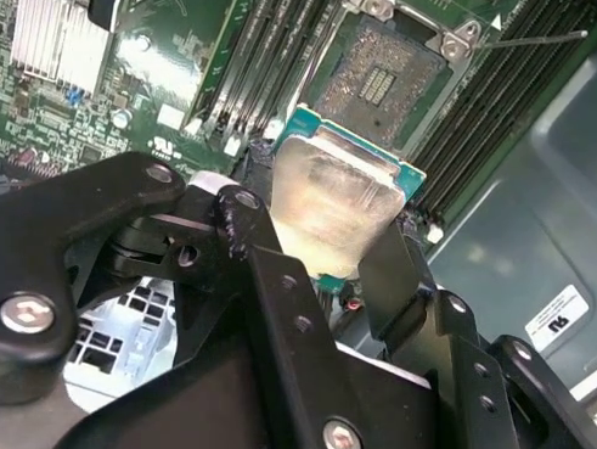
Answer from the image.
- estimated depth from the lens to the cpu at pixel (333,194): 0.143 m
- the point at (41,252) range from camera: 0.069 m
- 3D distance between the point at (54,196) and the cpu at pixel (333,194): 0.081 m
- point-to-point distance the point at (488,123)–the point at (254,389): 0.245 m
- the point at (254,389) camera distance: 0.070 m
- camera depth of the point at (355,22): 0.244 m
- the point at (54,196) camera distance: 0.081 m
